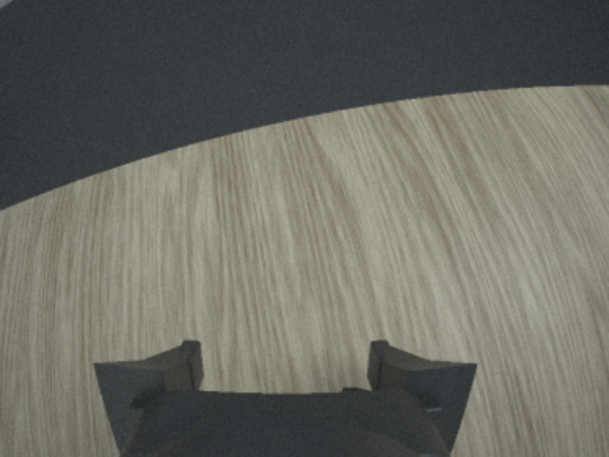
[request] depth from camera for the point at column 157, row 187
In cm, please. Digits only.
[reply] 22.2
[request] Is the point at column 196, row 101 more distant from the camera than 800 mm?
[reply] Yes.
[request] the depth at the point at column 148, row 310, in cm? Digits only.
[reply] 18.6
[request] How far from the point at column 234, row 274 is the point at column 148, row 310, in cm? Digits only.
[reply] 5.5
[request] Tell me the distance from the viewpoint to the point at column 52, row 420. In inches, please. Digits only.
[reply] 6.2
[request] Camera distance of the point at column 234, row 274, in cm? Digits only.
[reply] 19.1
